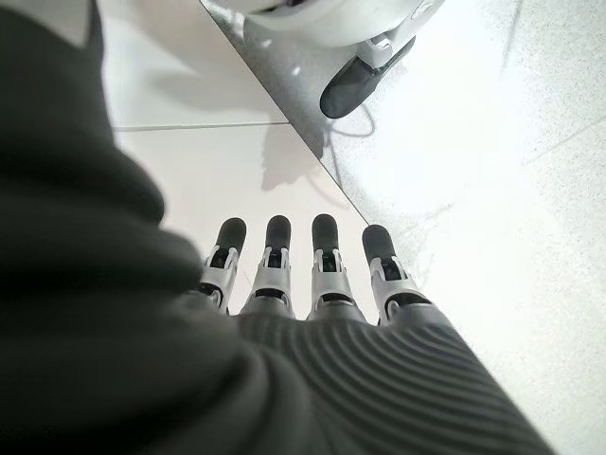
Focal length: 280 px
The camera sees the point at (483, 317) at a depth of 52.1 cm.
Measured from the camera, the light tiled floor at pixel (491, 171) is 45.6 cm away.
The direct distance between the point at (491, 230) and the point at (483, 317) works out to 16.7 cm.
The actual distance between the light tiled floor at pixel (491, 171) and the point at (533, 76) is close to 14.1 cm.
The point at (294, 118) sits 52.7 cm from the camera.
